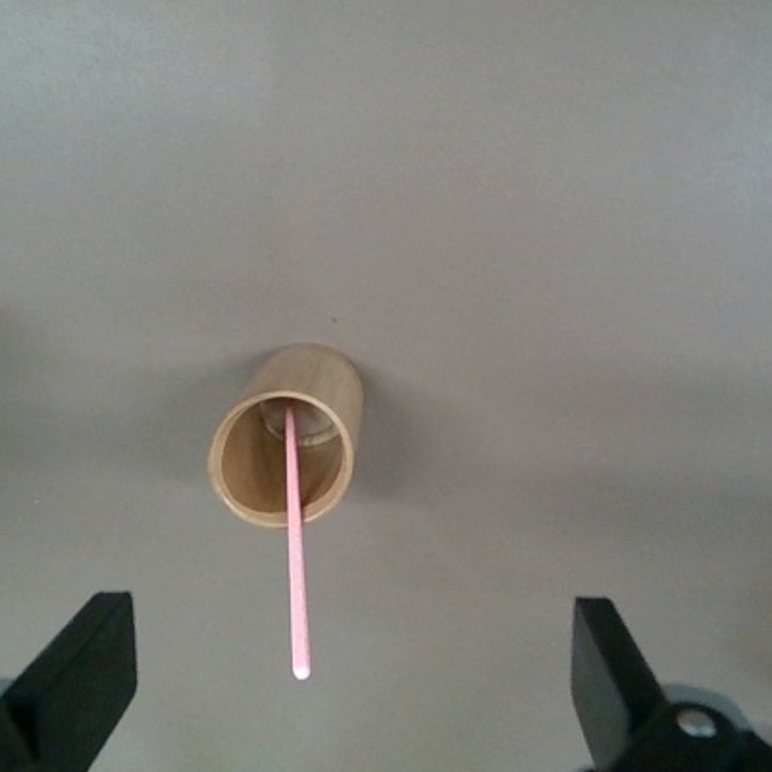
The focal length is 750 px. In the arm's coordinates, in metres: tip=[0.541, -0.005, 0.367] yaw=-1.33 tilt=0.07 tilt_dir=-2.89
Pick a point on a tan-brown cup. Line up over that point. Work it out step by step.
Tan-brown cup: pixel (310, 378)
Spot straight below the gripper: (389, 333)
Error right in the image ~ -0.046 m
Error up in the image ~ -0.014 m
Image right, in the arm's axes = (cos(yaw), sin(yaw)) = (cos(-1.33), sin(-1.33)) = (0.238, -0.971)
Image up, in the arm's axes = (-sin(yaw), cos(yaw)) = (0.971, 0.238)
Move = error right * image right + error up * image up = -0.046 * (0.238, -0.971) + (-0.014) * (0.971, 0.238) = (-0.025, 0.041) m
Goal = tip + move = (0.541, -0.005) + (-0.025, 0.041) = (0.516, 0.036) m
Length of the move = sqrt((-0.025)**2 + 0.041**2) = 0.048 m
Lined up before the move (within 0.02 m)? 0.048 >= 0.02, so no
